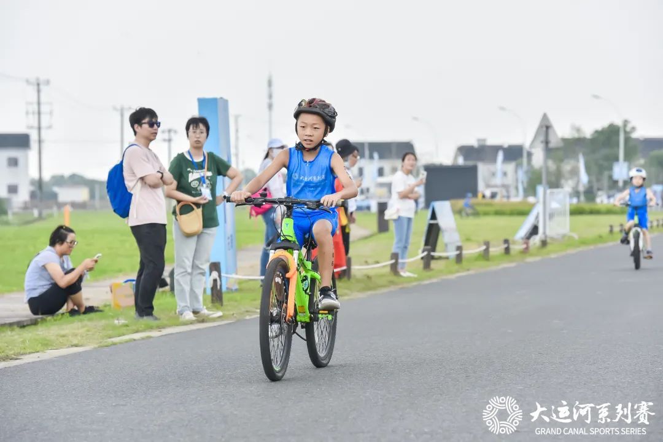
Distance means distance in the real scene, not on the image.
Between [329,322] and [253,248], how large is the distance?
21063 millimetres

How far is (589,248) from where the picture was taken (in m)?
27.5

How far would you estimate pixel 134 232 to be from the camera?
10.4 m

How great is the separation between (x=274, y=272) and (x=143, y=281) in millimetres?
4338

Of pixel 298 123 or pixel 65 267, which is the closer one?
pixel 298 123

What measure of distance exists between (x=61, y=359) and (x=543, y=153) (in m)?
21.7

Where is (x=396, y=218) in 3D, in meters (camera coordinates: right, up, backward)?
(1.01, 0.04, -16.88)

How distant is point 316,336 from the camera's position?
23.5 feet

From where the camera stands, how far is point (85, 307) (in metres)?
11.6

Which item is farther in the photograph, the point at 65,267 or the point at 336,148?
the point at 336,148

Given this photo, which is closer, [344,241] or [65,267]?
[65,267]

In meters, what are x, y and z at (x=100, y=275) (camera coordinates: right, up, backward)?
(-4.27, -1.01, -20.17)

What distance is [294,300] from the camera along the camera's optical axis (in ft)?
22.0

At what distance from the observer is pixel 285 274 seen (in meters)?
6.66

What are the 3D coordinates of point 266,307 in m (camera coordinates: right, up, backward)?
(-0.38, -0.49, -6.25)

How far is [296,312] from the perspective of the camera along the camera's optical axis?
22.3 ft

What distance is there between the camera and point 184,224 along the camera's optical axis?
10656 mm

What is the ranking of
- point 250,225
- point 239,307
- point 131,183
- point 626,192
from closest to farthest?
point 131,183 < point 239,307 < point 626,192 < point 250,225

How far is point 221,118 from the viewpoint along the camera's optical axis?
13352 millimetres

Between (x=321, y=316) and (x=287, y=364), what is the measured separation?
1.65 feet

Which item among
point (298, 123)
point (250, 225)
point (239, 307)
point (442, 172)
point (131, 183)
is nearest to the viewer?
point (298, 123)

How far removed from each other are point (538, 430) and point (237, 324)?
5814 mm

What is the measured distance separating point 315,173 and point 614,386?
231 cm
